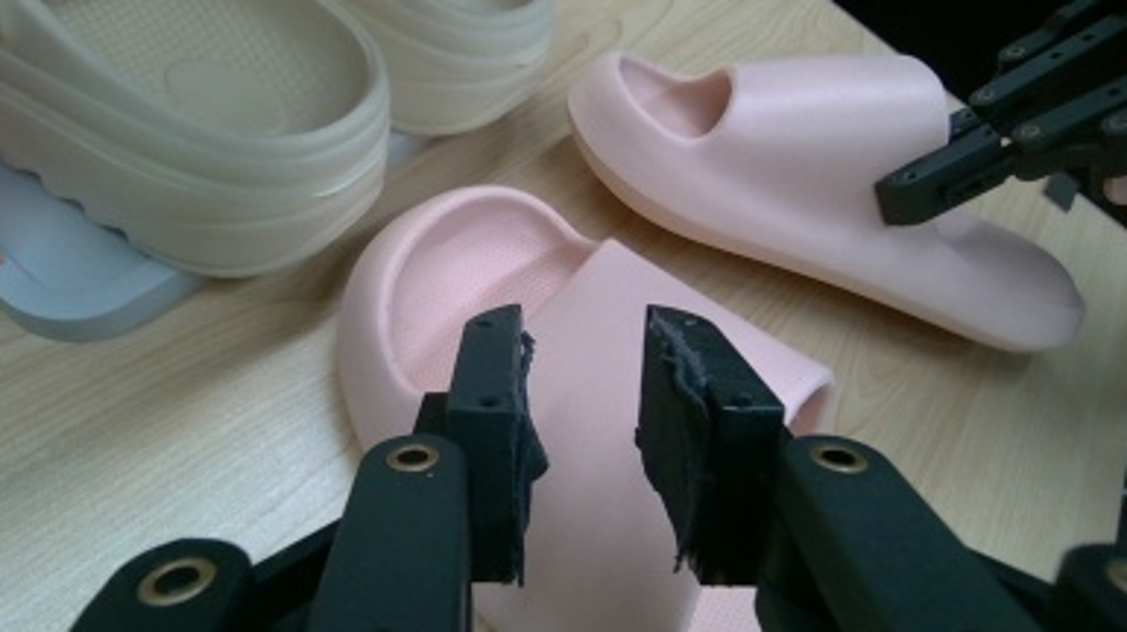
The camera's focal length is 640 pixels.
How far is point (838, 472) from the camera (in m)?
0.070
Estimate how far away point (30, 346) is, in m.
0.181
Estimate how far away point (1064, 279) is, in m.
0.294
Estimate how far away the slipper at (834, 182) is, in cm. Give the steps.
Physical size ≈ 8.7 cm
Edges: (802, 272), (879, 57)
Apparent size = √((879 - 802)² + (272 - 57)²) = 228 px
Depth = focal length × physical size / apparent size = 640 × 8.7 / 228 = 24.4 cm
